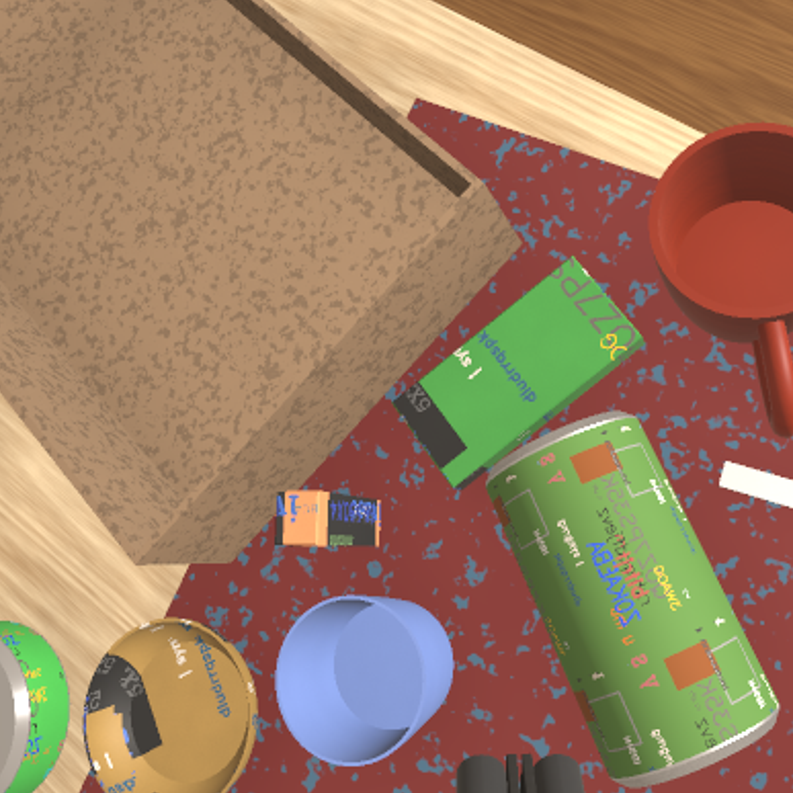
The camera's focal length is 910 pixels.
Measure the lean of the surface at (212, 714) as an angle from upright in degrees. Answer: approximately 90 deg
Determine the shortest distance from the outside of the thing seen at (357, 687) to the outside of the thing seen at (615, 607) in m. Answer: approximately 0.045 m
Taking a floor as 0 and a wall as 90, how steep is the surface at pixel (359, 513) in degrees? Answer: approximately 90 deg
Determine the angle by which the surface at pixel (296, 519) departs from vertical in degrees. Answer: approximately 90 deg
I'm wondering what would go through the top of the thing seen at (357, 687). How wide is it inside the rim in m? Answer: approximately 0.059 m
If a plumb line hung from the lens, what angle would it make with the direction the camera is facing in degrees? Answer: approximately 21 deg
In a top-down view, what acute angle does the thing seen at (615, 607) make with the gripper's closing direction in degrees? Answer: approximately 67 deg
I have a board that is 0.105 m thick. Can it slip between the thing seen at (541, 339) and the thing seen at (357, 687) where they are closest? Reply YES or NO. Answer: NO
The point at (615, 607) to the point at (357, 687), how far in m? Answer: approximately 0.138 m
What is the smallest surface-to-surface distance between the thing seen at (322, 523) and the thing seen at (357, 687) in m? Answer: approximately 0.019 m
